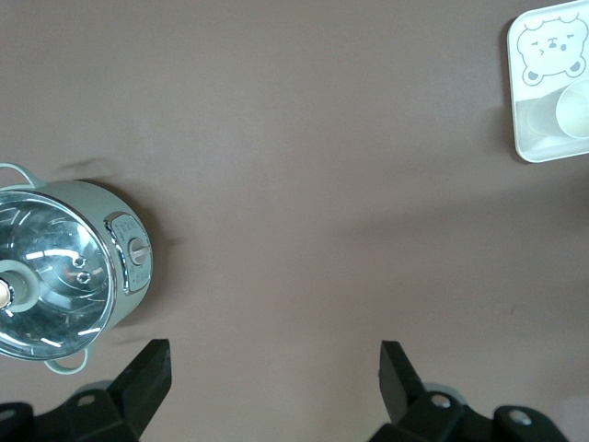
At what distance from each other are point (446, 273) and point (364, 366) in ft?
0.72

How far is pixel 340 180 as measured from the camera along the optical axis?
57.8cm

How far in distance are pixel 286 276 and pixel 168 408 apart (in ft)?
1.12

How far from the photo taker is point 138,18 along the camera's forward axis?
1.770ft

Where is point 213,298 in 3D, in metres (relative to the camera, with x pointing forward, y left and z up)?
(0.621, 0.147, -0.128)

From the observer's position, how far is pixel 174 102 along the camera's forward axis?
1.842 ft

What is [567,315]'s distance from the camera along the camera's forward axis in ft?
2.01

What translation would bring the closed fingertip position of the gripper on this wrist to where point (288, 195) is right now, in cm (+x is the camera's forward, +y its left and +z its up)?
(42.0, 0.4, 11.0)

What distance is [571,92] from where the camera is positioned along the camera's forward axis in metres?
0.47

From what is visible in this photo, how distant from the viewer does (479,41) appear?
53.5 centimetres

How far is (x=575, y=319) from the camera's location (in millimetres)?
613

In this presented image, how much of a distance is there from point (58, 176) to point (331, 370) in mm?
575

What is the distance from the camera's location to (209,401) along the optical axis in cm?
65.9

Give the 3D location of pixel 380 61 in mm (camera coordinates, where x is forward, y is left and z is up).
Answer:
(543, -127, 251)

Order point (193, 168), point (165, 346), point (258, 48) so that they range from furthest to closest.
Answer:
point (193, 168), point (258, 48), point (165, 346)

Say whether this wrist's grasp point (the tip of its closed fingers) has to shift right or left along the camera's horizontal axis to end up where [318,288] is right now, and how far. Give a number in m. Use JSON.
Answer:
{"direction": "right", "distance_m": 0.047}

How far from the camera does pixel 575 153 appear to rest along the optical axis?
0.55m

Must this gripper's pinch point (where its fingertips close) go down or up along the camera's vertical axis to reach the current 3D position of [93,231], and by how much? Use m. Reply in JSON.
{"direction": "up", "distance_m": 0.054}

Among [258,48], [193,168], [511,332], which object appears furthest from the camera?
[511,332]

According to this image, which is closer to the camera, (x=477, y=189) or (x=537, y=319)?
(x=477, y=189)

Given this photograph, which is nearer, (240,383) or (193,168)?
(193,168)

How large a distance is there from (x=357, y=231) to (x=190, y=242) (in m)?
0.28

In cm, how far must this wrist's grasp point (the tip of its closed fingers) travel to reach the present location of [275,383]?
53.5

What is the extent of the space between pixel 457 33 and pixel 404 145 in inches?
7.14

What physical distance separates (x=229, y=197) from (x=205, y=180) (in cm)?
4.7

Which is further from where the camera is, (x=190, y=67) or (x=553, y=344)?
(x=553, y=344)

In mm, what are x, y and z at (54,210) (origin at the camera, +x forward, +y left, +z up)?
(504, 346, 21)
